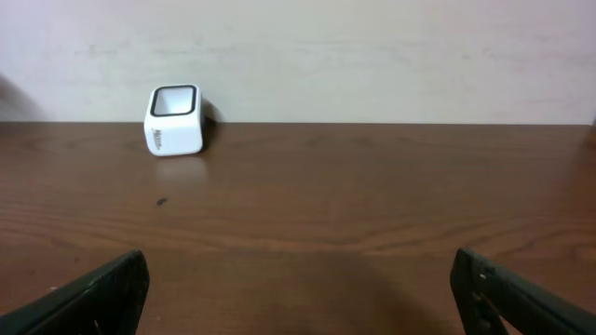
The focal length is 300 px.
Robot self-check: advance 800 mm in gripper direction; still short of the scanner?
no
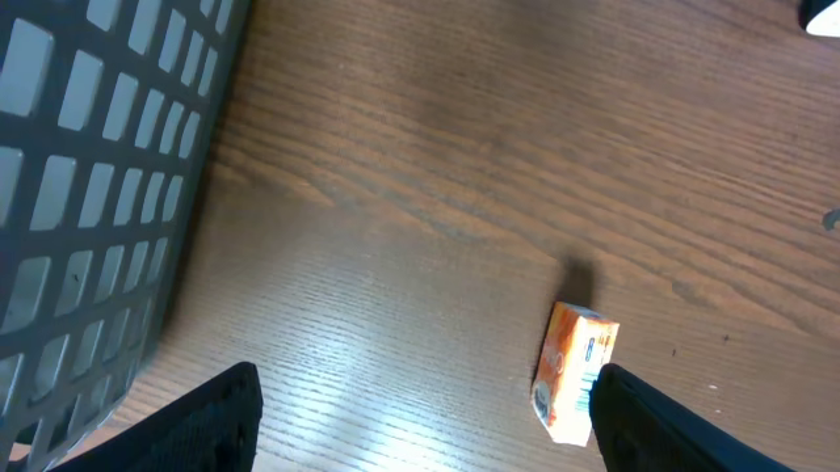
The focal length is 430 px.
Robot self-check: advance 210 mm in gripper direction; still short of the small orange box seen at x=575, y=371?
no
